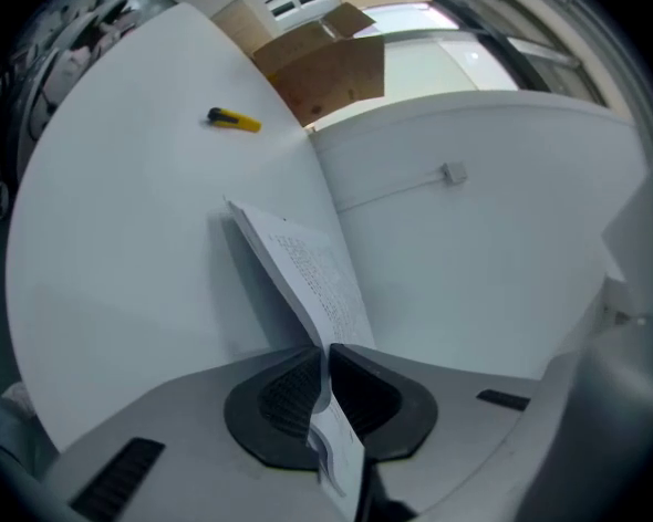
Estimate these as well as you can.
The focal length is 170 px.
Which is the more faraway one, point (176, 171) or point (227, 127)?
point (227, 127)
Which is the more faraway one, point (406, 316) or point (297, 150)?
point (406, 316)
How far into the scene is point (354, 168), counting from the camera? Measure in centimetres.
61.6
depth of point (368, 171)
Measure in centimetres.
60.6
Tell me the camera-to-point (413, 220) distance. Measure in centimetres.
59.1
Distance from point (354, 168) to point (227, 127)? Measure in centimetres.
57.9
